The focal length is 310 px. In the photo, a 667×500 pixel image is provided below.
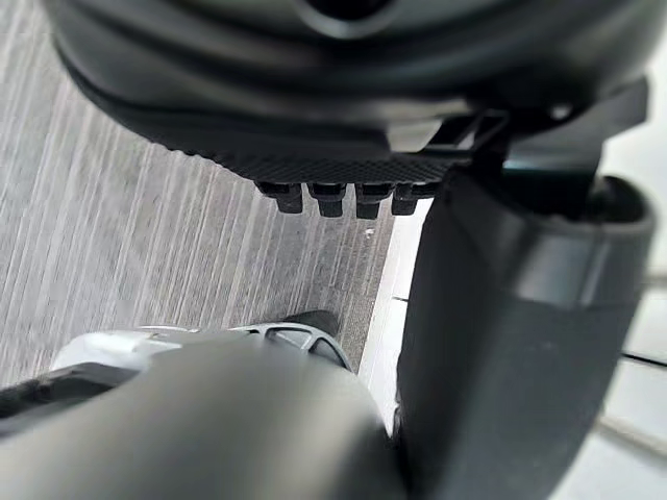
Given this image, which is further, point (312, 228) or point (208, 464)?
point (312, 228)

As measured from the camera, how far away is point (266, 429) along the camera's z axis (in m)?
0.070

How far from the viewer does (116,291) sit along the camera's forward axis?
0.537 m

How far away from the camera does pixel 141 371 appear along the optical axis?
0.258 ft

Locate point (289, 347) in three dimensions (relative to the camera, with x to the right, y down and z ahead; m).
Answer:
(-0.020, 0.028, 0.106)

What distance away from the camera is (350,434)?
0.075 meters

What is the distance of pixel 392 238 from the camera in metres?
0.608

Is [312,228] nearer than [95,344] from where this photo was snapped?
No

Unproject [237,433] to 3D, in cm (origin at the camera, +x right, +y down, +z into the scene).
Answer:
(-2.4, 3.6, 6.7)

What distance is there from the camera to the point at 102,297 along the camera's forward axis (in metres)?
0.533

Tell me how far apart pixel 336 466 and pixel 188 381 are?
0.040m

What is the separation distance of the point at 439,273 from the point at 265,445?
0.052 m

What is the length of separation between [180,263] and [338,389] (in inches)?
21.72

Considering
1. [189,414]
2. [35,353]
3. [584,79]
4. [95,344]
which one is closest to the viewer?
[584,79]

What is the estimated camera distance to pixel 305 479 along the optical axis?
0.210 feet

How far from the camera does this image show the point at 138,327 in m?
0.542

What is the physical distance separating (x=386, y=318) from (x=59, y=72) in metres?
0.695
